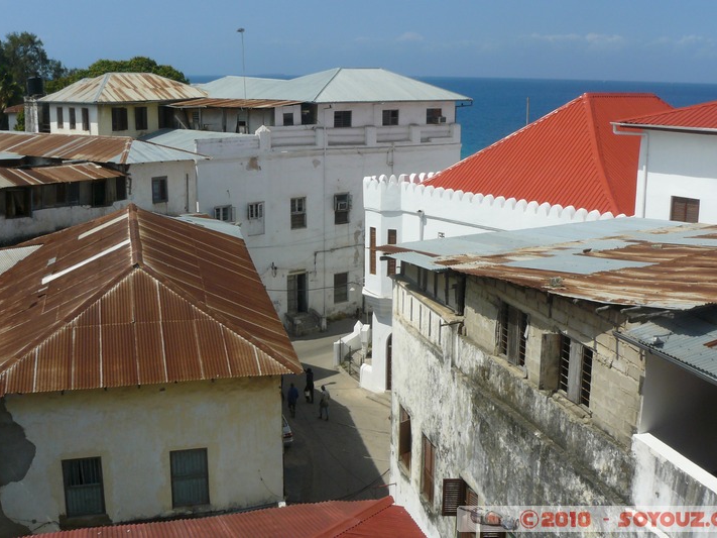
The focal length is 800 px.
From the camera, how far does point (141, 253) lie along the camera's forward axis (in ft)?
63.7

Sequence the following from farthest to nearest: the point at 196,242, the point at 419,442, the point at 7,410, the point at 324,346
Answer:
the point at 324,346 > the point at 196,242 > the point at 419,442 > the point at 7,410

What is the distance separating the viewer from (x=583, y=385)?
460 inches

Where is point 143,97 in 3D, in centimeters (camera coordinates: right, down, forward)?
(-1155, -922, 4330)

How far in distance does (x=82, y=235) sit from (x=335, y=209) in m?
18.4

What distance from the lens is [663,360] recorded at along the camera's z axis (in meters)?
10.0

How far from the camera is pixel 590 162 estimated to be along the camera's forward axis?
24.3 meters

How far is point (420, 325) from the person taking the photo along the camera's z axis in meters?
17.7

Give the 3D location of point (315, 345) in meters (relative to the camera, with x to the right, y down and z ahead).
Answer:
(-2.05, 3.62, 38.01)

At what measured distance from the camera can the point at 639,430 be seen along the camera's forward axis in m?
10.2

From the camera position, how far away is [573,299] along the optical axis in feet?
36.2

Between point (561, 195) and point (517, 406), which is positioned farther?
point (561, 195)

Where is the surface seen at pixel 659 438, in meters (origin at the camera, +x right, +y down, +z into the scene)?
(3.90, 2.20, 10.41)

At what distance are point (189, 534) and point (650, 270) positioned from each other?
7.62m

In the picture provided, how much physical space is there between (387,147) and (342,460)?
67.9 ft

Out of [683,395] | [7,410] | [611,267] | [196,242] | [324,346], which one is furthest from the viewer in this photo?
[324,346]

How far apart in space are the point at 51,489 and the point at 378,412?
1555 centimetres

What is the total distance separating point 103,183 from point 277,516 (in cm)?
2089

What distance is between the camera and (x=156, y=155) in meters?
31.8

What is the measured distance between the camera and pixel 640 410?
10.1m

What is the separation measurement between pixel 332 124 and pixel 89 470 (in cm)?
2822

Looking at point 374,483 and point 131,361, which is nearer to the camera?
point 131,361

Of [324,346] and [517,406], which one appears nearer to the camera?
[517,406]
